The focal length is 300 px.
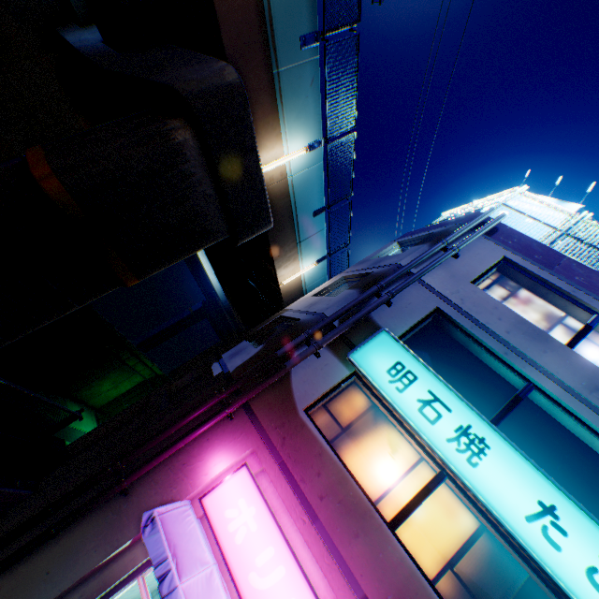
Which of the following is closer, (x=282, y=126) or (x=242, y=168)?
(x=242, y=168)

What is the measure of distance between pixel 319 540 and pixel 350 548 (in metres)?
0.56

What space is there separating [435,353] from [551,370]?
247 centimetres

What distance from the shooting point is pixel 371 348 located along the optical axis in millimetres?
7625

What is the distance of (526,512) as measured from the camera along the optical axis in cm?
539

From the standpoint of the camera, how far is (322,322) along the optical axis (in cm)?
791

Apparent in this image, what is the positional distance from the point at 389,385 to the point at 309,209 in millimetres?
6883

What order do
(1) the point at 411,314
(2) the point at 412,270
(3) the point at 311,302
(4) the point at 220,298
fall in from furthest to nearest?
(4) the point at 220,298 > (3) the point at 311,302 > (2) the point at 412,270 > (1) the point at 411,314

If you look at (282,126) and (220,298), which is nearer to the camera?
(282,126)

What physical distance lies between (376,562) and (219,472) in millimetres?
3382

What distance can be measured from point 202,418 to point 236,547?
257 cm

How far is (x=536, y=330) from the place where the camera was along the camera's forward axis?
7578 millimetres

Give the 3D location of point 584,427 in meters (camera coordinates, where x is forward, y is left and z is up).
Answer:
(6.32, -6.01, -2.69)

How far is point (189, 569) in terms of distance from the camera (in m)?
5.27

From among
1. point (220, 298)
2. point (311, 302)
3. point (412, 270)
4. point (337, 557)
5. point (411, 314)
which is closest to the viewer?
point (337, 557)

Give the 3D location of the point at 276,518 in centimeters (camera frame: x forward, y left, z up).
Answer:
(582, 45, -427)

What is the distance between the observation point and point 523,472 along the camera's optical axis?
5750 millimetres

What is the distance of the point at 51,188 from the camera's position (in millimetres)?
5684

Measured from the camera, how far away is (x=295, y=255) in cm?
1225

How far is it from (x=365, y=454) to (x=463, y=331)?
13.2ft

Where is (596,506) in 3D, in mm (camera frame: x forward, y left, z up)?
(5914, -5868, -4094)

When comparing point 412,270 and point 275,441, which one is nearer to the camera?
point 275,441

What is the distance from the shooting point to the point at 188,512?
6066 millimetres
